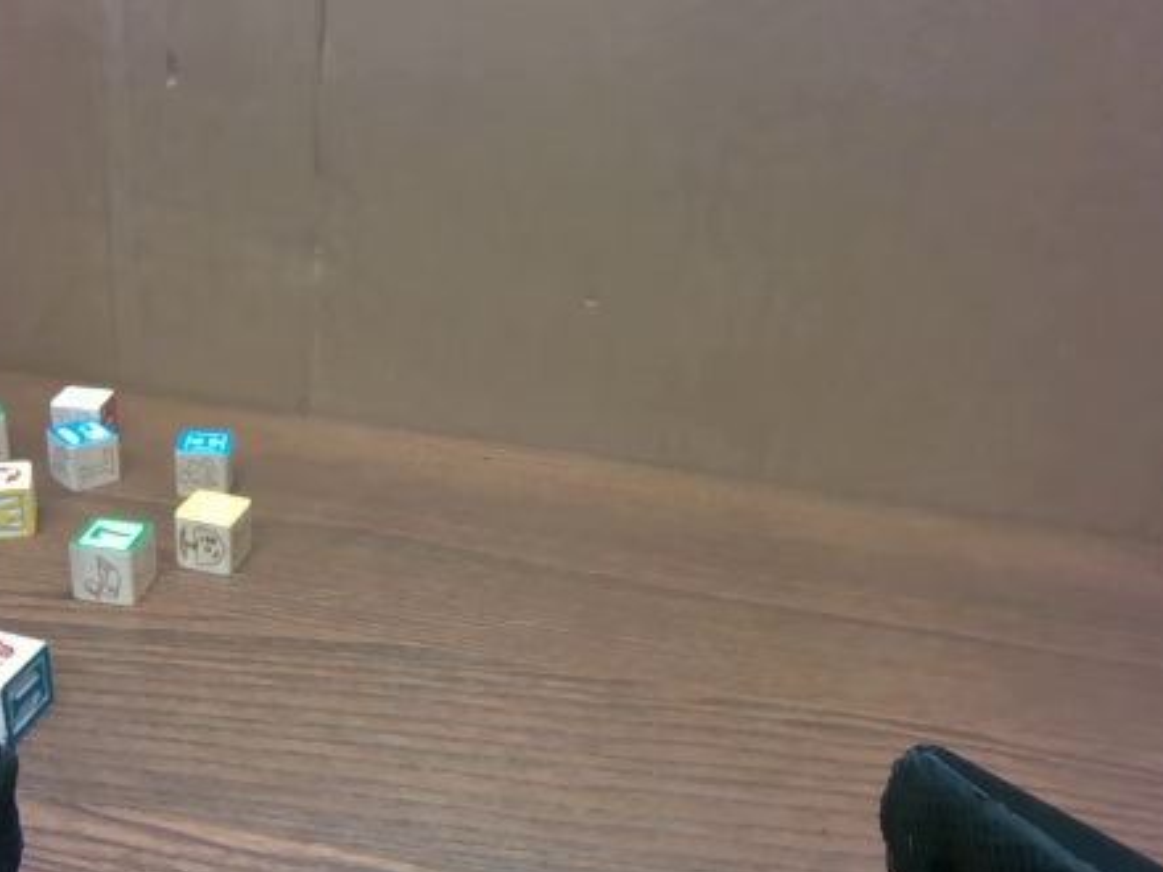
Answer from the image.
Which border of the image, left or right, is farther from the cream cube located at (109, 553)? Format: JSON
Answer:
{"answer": "right"}
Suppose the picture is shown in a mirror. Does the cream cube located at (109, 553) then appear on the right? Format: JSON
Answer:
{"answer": "yes"}
